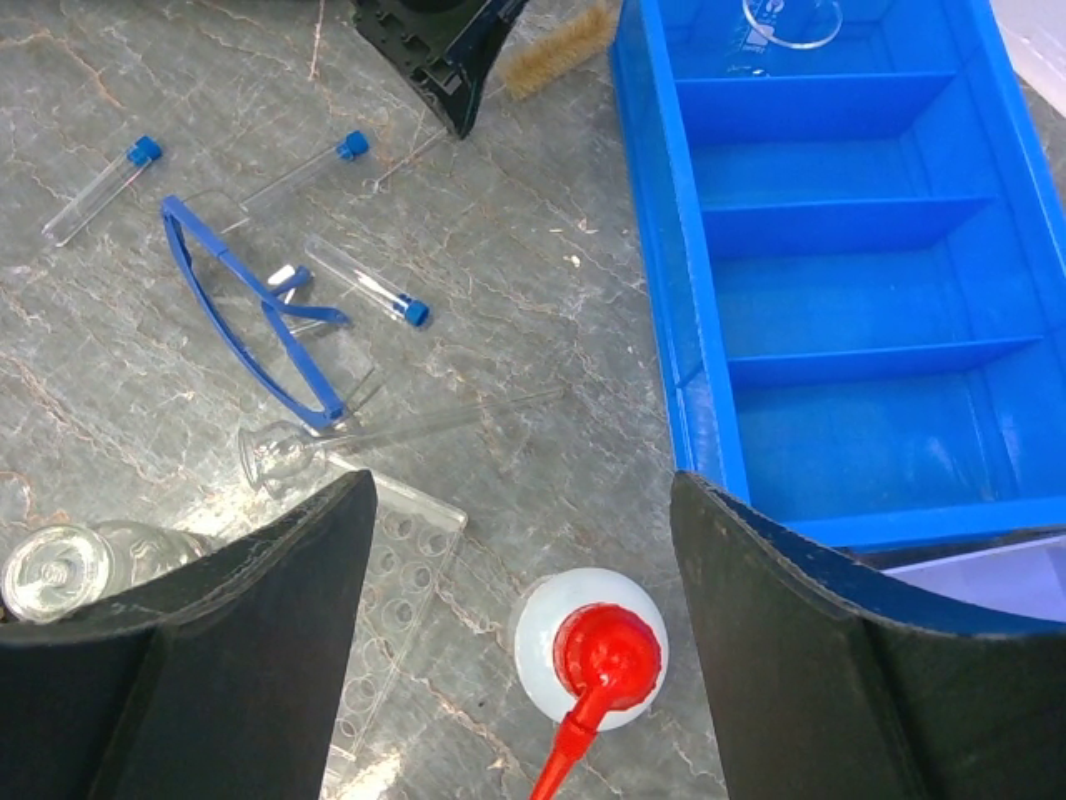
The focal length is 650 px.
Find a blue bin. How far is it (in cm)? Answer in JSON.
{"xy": [850, 212], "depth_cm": 35.3}
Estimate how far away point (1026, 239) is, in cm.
33.5
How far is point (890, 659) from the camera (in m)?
0.06
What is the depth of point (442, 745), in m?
0.32
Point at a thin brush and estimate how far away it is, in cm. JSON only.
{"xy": [578, 40], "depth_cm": 42.4}
